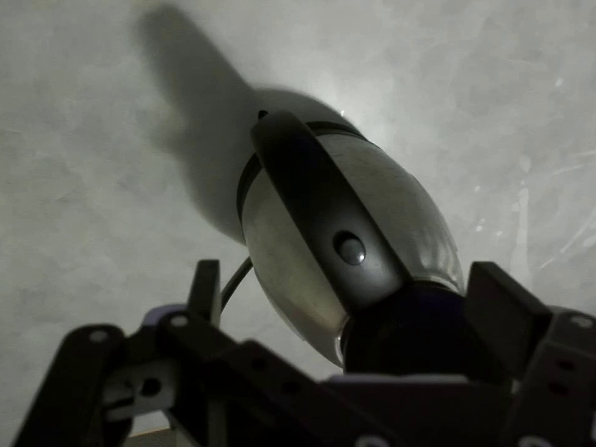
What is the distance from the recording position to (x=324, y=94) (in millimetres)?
445

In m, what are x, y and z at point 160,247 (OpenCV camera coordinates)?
(-0.148, 0.026, 0.478)

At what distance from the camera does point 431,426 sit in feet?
0.28

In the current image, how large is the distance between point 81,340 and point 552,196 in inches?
22.77

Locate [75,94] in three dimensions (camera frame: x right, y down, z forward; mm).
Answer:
(-200, -116, 395)

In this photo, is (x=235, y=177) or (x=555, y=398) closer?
(x=555, y=398)

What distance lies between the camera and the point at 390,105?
1.527 feet

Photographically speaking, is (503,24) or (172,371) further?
(503,24)

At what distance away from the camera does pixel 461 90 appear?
0.47 meters

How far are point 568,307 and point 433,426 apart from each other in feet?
2.19

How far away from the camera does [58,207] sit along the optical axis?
0.44 m

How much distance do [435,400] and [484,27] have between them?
448 mm

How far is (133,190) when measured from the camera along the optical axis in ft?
1.46

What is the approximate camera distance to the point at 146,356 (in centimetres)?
10.8

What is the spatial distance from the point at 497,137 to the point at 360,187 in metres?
0.26

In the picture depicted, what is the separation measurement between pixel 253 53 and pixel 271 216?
0.542ft

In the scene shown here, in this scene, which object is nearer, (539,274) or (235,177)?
(235,177)

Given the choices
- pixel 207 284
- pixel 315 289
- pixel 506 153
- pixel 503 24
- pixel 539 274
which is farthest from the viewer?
pixel 539 274

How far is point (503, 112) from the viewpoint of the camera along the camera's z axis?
0.50 metres

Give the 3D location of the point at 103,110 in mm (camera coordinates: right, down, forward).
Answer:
(-178, -104, 405)

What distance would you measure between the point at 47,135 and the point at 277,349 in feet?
1.18

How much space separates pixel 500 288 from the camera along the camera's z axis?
0.14m

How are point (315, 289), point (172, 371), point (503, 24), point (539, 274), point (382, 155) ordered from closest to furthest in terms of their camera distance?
1. point (172, 371)
2. point (315, 289)
3. point (382, 155)
4. point (503, 24)
5. point (539, 274)
